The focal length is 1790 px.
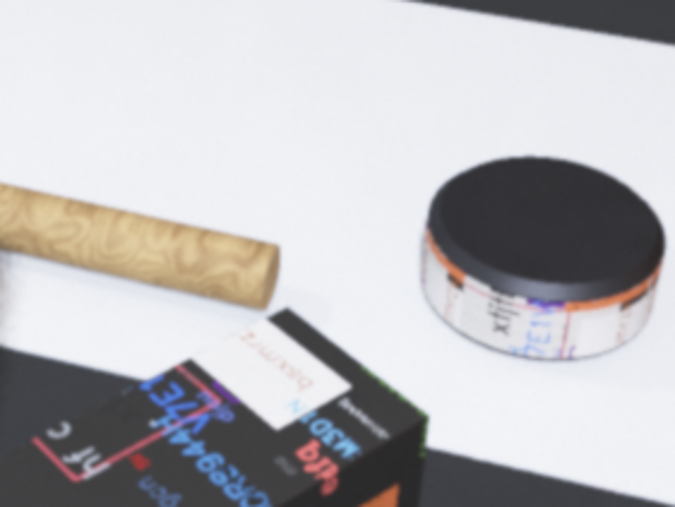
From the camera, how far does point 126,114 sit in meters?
0.754

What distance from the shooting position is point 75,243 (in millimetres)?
654

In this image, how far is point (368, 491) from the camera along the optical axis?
1.670ft

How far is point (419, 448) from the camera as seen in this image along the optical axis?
0.517m
